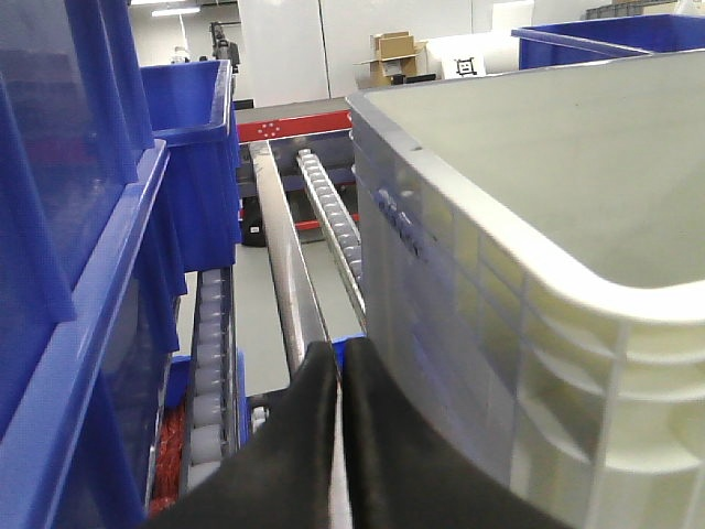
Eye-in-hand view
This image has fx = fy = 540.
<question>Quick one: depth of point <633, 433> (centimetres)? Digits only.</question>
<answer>14.3</answer>
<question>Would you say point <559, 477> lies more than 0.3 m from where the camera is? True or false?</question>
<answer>False.</answer>
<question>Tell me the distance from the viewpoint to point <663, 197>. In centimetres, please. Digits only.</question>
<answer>43.8</answer>
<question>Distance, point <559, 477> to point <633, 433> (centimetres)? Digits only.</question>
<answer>2.8</answer>
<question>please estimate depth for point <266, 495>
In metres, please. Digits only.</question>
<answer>0.065</answer>
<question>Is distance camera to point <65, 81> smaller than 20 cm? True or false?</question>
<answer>False.</answer>
